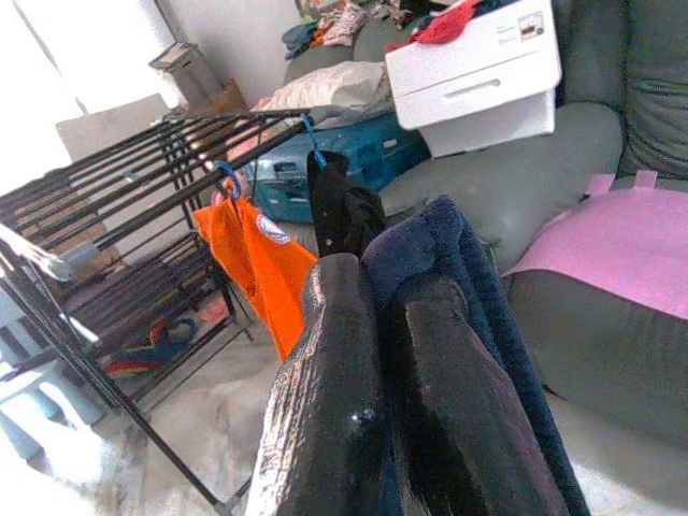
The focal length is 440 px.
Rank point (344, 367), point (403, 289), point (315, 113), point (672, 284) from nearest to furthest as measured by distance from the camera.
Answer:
point (344, 367), point (403, 289), point (672, 284), point (315, 113)

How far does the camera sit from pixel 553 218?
91.7 centimetres

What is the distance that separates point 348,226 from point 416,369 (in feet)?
2.467

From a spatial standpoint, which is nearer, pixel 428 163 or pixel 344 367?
pixel 344 367

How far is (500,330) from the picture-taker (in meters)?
0.098

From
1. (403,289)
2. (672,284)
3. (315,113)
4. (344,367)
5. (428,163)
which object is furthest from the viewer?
(428,163)

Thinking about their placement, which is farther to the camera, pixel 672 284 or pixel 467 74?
pixel 467 74

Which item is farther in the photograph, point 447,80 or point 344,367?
point 447,80

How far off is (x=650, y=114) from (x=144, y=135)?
129.0cm

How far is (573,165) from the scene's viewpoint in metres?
0.980

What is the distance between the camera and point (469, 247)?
99 mm

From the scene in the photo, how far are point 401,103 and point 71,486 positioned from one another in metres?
1.523

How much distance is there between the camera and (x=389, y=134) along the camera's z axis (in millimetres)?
1196

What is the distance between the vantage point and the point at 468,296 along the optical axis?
0.095m

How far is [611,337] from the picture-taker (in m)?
0.727

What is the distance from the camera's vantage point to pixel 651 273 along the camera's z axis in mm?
703

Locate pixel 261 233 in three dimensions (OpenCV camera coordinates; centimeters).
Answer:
(-14.4, -3.9, 73.8)

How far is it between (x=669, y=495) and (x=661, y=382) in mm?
261

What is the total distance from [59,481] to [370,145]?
1.458 m

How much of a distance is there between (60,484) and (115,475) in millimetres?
225

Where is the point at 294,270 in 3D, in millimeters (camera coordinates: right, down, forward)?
(-89, 22, 739)

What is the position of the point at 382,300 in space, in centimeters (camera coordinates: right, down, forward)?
(0.7, 0.8, 8.4)

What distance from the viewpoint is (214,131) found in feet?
3.294
